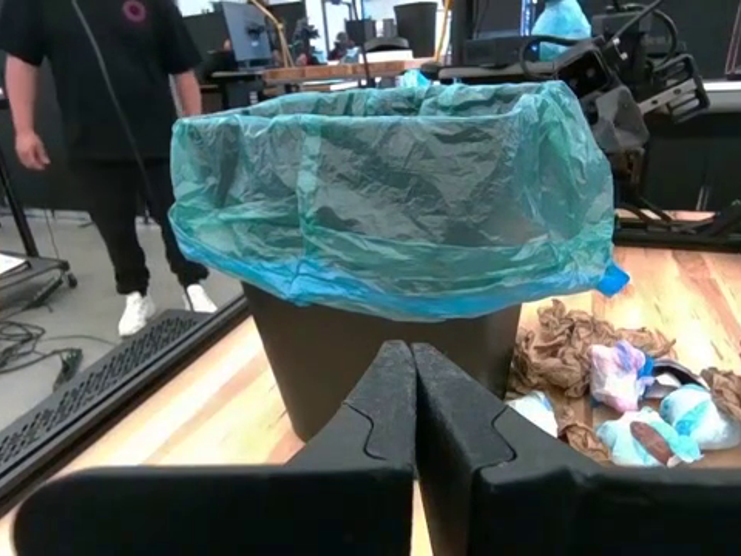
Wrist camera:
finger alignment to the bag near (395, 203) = Left 0.000 m / up 0.015 m.
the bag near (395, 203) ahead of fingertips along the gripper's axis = 0.113 m.
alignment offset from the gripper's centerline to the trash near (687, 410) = Right 0.207 m / down 0.144 m.
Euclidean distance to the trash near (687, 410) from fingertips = 0.319 m.
